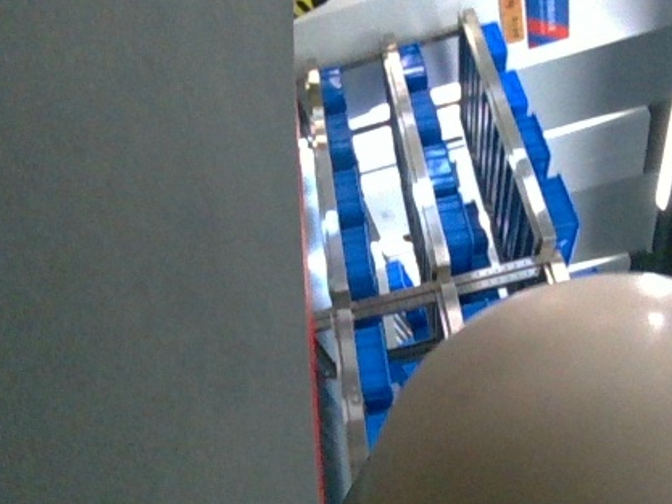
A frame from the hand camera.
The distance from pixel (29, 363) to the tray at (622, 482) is 31.2 cm.
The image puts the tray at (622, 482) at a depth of 6.5 cm.
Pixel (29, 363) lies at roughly 31.8 cm from the camera.
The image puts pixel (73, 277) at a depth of 37.4 cm.
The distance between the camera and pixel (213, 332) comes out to 56.0 cm.
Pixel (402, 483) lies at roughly 7.9 cm from the camera.
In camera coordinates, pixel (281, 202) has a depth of 91.1 cm.
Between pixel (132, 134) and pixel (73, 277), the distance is 16.4 cm.
